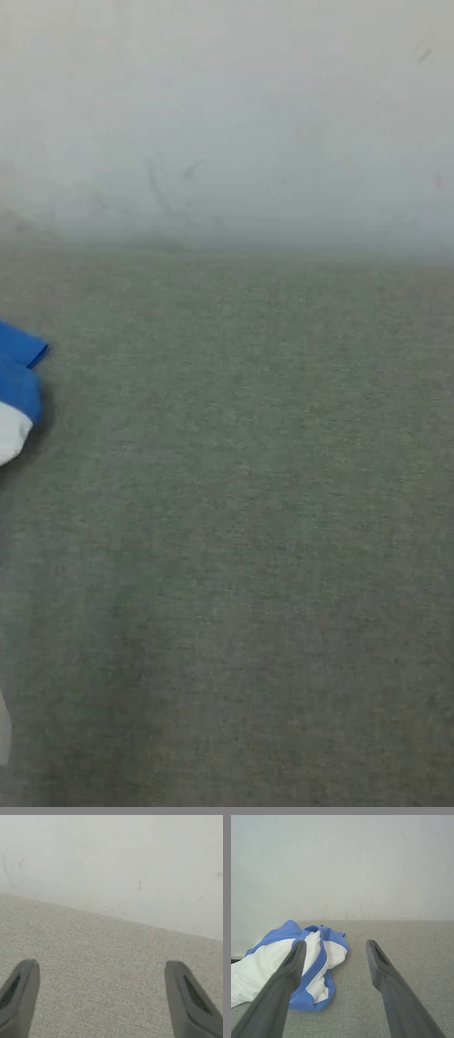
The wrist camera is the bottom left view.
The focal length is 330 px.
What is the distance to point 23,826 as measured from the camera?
1.863 feet

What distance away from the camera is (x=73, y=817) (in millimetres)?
535

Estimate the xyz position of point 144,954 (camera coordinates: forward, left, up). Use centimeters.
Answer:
(37.7, -3.8, -3.3)

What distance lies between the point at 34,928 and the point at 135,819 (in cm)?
23.9

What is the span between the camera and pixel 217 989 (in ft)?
1.103

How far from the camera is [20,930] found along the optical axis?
0.392 metres

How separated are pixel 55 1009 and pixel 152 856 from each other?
1.086ft

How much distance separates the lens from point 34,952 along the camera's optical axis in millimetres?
353

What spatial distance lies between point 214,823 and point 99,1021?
0.344m

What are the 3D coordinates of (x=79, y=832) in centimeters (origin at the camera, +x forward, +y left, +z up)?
(54.5, 5.5, 15.6)

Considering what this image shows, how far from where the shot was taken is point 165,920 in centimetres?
59.4

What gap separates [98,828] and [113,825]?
2.5 centimetres

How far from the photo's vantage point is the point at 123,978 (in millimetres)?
332

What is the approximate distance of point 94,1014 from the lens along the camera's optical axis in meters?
0.285

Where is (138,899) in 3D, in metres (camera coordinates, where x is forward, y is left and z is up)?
(0.585, -0.048, 0.048)

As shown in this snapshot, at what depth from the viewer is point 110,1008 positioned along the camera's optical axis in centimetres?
29.4
